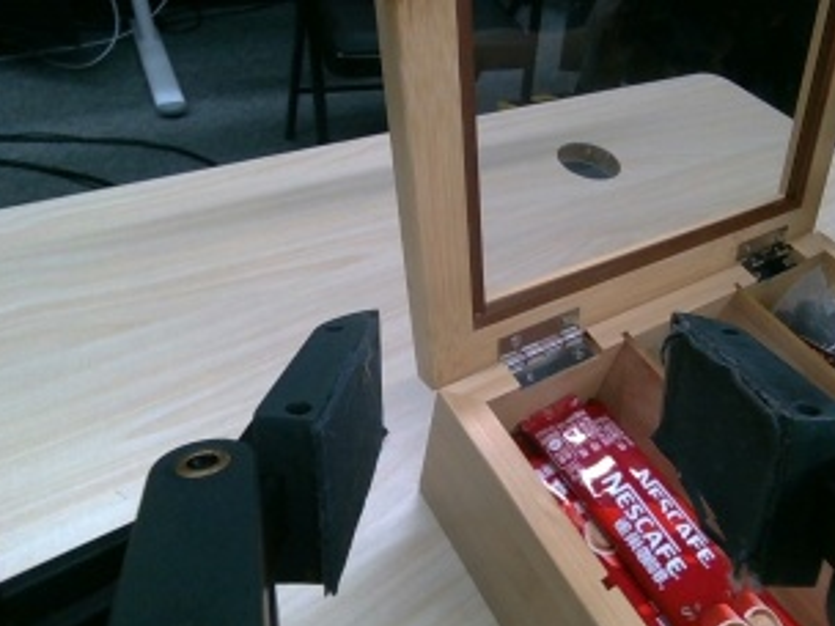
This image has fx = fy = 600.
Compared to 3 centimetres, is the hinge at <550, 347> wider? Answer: No
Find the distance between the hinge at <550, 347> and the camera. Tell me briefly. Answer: Looks like 22.5 centimetres.
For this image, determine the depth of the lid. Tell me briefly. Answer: Approximately 22.2 centimetres.
